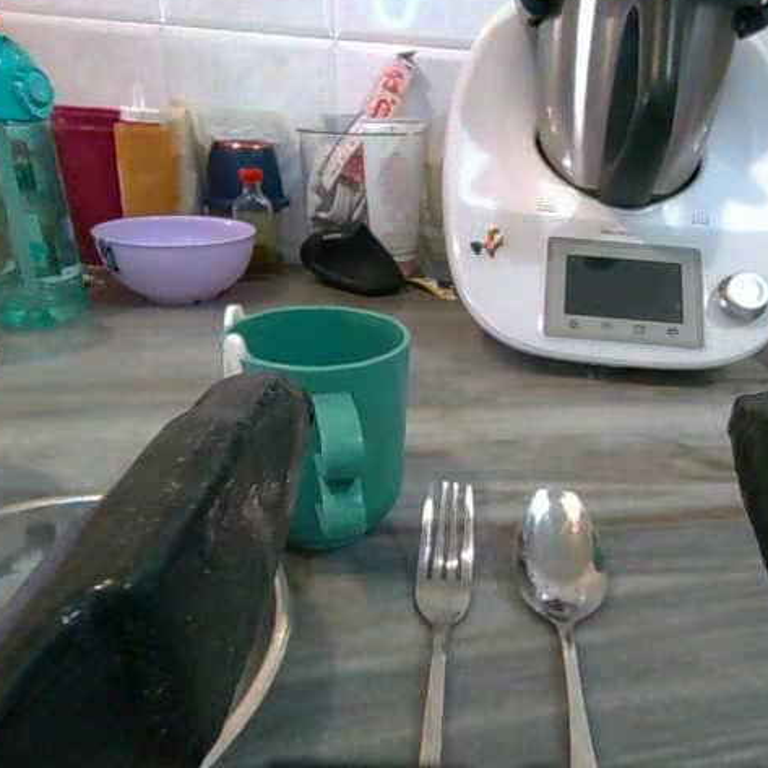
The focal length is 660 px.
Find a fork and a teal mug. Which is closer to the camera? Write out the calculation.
Fork: pixel (447, 523), depth ≈ 30.6 cm
Teal mug: pixel (343, 374), depth ≈ 24.8 cm
Depths: 24.8 < 30.6
Closer: teal mug
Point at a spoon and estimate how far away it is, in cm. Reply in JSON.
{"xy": [562, 577], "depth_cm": 26.7}
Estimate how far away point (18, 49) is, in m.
0.470
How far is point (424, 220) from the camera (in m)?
0.715
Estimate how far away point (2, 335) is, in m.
0.494
